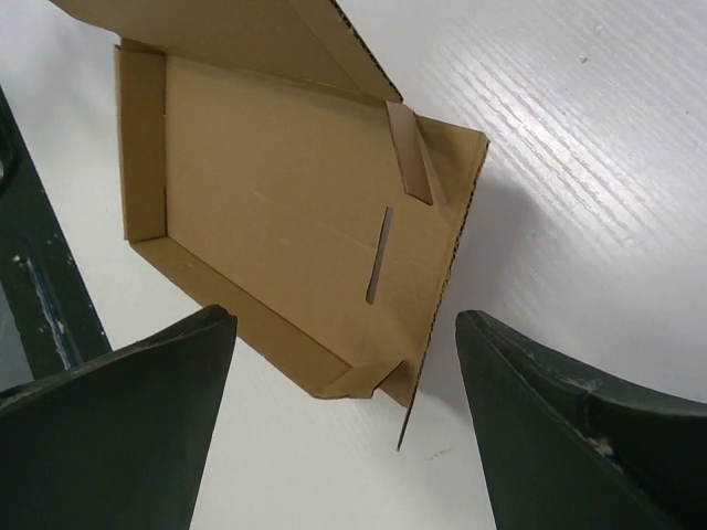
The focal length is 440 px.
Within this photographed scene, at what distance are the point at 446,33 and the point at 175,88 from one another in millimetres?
175

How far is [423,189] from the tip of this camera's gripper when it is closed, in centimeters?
5.7

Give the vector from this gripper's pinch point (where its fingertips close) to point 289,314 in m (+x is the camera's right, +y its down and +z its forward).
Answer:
(-0.034, 0.013, 0.109)

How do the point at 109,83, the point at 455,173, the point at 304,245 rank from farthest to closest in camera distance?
1. the point at 109,83
2. the point at 304,245
3. the point at 455,173

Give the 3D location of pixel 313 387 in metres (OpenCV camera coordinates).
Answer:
(-0.019, 0.063, 0.216)

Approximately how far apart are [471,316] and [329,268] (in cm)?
11.0

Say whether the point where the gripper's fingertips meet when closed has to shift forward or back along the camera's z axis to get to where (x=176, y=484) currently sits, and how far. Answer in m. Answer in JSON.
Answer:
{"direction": "back", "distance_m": 0.049}

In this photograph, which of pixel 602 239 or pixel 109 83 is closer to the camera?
pixel 602 239

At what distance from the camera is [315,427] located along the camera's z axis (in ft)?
0.848

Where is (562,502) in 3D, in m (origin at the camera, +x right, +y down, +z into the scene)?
(0.037, 0.043, 0.076)

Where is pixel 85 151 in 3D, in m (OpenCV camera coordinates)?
(-0.245, -0.101, 0.397)

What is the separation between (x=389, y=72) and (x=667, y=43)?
12.4cm

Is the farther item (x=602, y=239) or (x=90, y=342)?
(x=90, y=342)

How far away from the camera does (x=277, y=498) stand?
10.79 inches

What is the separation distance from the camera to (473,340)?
12.9 centimetres

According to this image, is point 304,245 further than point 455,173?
Yes

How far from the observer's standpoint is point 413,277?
0.195 metres

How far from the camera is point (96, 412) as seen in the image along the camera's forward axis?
6.9 cm

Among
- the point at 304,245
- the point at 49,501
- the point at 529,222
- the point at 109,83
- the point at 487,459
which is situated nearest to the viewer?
the point at 49,501

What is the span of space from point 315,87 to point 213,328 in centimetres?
13.3

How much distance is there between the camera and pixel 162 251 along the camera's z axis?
0.312 metres

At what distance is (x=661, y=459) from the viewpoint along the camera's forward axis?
0.172 feet

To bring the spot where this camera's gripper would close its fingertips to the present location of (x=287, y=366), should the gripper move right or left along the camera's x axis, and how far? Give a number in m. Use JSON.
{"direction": "left", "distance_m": 0.031}

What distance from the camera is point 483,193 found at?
0.207m

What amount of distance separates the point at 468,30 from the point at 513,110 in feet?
0.159

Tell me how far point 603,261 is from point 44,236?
488 mm

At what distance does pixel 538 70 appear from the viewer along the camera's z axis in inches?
7.66
